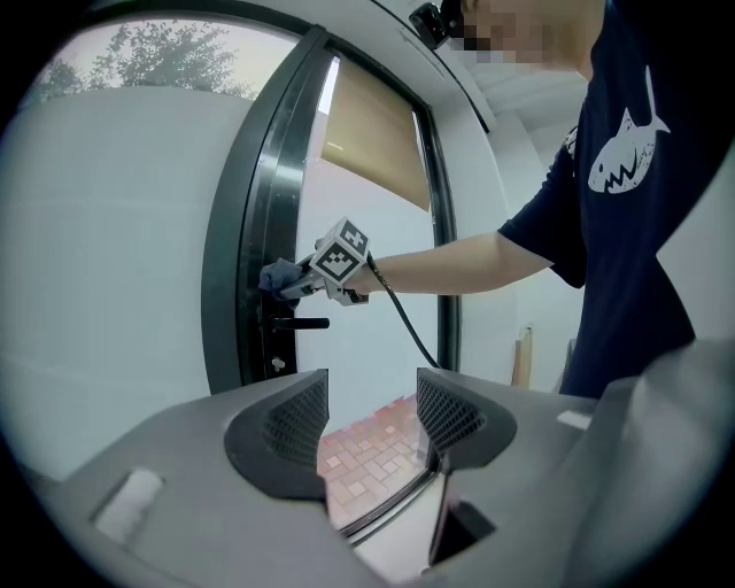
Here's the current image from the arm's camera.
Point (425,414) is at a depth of 3.2 in.
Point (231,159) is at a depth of 9.6 in.
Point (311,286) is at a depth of 12.0 in.
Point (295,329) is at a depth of 13.3 in.
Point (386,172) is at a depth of 23.5 in.
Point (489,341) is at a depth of 28.2 in.
